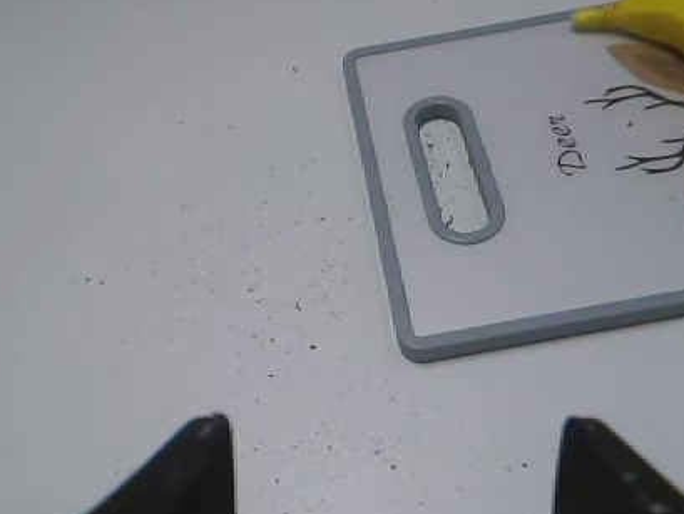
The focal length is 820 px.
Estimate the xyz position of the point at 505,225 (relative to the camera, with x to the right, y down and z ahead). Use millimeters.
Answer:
(81, -16, 400)

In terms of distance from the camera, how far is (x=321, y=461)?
345mm

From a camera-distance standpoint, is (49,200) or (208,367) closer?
(208,367)

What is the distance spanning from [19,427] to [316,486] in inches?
5.45

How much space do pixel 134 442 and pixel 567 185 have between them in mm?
239

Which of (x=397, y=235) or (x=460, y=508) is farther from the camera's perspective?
(x=397, y=235)

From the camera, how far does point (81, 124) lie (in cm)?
49.0

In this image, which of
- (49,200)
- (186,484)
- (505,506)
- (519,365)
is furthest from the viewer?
(49,200)

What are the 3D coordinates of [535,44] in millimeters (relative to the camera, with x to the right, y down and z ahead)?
(113, -123, 474)

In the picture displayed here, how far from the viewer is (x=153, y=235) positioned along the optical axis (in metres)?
0.432

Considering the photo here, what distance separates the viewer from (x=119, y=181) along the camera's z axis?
45.8 cm

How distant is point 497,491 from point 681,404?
0.285ft

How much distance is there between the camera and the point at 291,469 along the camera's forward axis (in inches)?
13.58

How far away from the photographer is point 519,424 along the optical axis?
0.343 meters

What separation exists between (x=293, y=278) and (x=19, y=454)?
0.470 feet

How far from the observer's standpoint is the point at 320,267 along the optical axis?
406 millimetres

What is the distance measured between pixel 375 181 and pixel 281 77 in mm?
107

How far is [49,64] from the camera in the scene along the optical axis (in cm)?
52.8

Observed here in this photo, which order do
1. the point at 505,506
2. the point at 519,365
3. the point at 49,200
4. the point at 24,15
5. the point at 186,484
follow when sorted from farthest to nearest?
the point at 24,15, the point at 49,200, the point at 519,365, the point at 505,506, the point at 186,484

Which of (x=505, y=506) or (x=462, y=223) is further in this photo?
(x=462, y=223)

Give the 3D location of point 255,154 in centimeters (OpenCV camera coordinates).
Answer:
(-4.8, -5.7, 45.8)

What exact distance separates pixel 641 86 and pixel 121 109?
0.298 meters

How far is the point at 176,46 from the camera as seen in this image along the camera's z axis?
524mm
